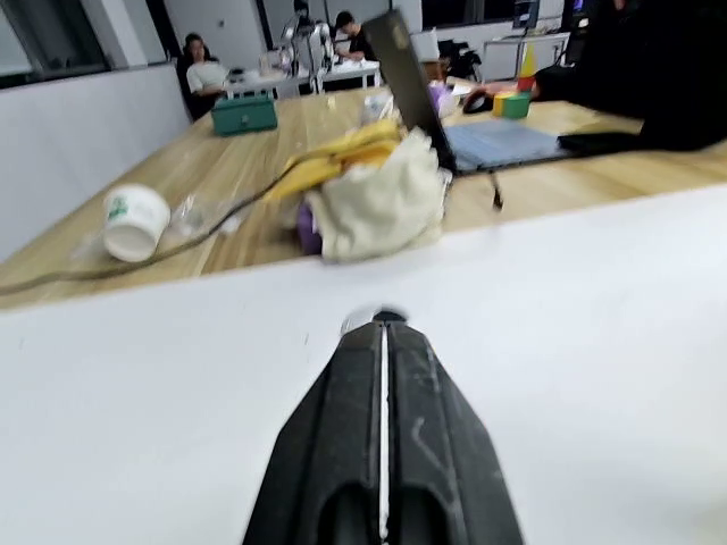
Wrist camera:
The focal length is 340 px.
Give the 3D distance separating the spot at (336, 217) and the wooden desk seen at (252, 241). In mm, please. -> Roughly 118 millimetres.
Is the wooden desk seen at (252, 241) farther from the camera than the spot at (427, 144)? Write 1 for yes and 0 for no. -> 1
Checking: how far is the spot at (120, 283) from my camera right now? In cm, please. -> Roughly 36 centimetres.
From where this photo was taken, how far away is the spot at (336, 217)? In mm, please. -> Roughly 351 millimetres.
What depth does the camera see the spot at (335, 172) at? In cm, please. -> Roughly 36 centimetres.
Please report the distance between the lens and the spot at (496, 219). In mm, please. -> Roughly 382 millimetres.
